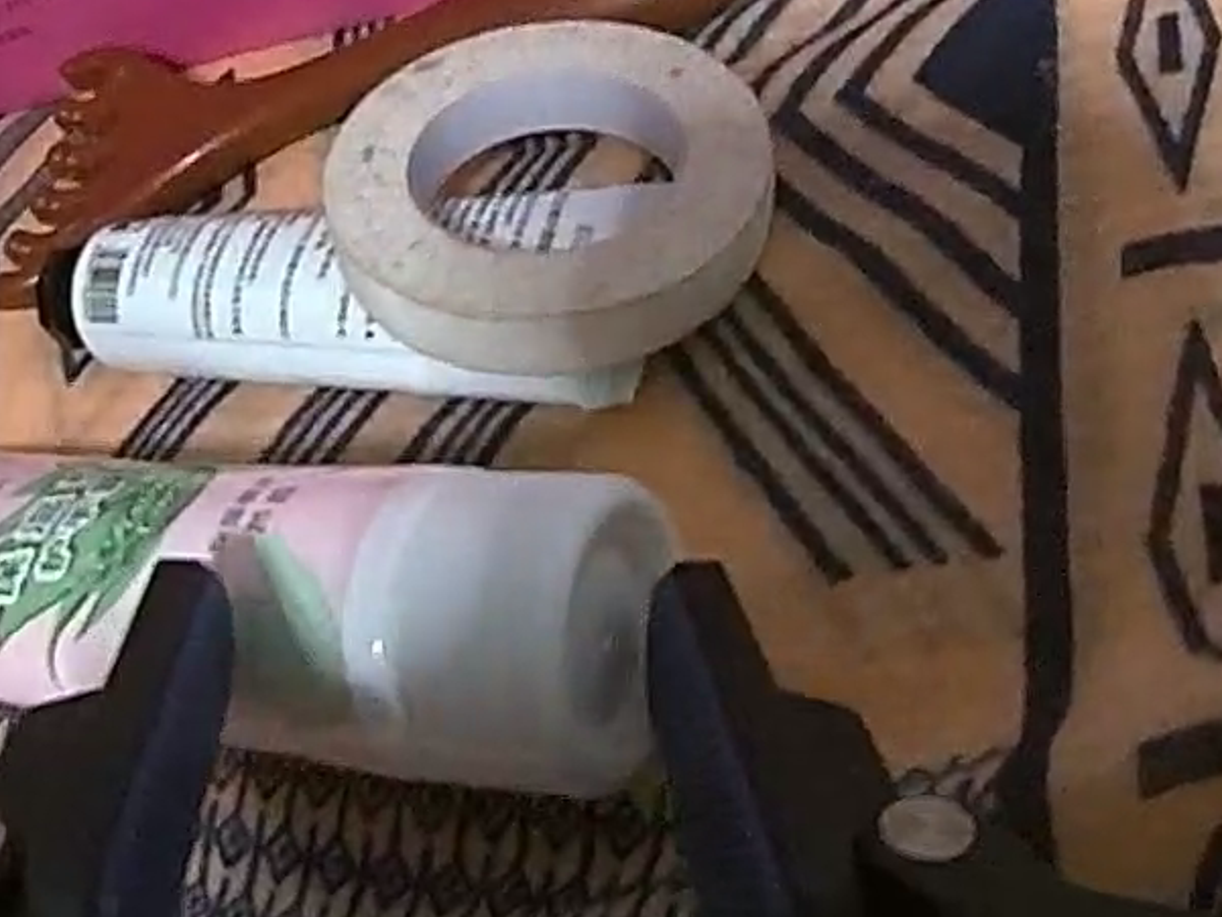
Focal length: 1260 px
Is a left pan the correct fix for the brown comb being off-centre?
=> Yes.
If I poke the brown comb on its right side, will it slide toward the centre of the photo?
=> No.
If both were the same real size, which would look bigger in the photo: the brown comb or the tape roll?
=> The tape roll.
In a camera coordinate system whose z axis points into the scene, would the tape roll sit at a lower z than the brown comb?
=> Yes.
